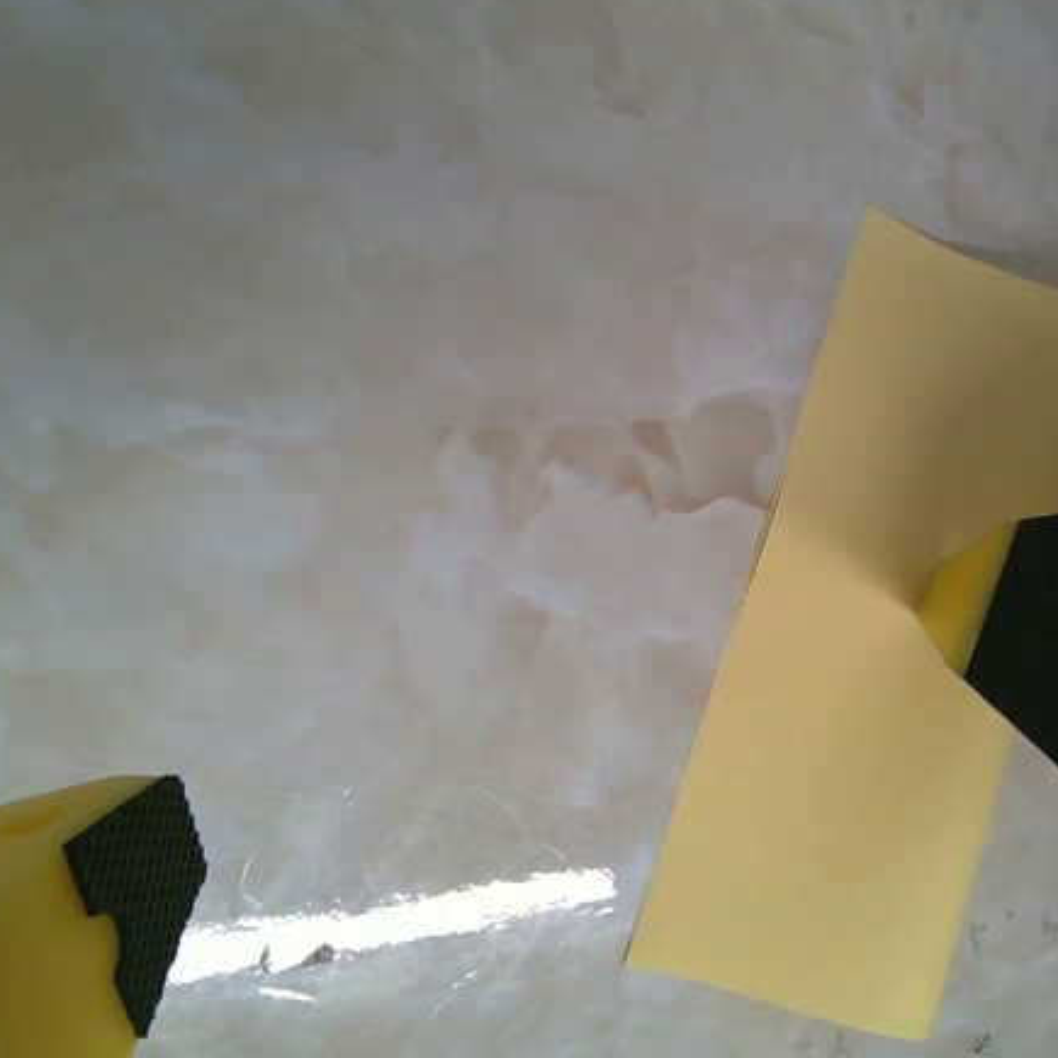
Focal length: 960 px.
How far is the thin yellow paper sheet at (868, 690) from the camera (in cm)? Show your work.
Actual span ≈ 20.4 cm
Edges: (776, 1002), (994, 268)
Span in pixels = √((994 - 776)² + (1002 - 268)²) = 766 px
Depth = focal length · actual span / span in pixels = 960 · 20.4 / 766 = 25.6 cm
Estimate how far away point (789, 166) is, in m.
0.224
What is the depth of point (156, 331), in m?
0.156
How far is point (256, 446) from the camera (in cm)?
16.6
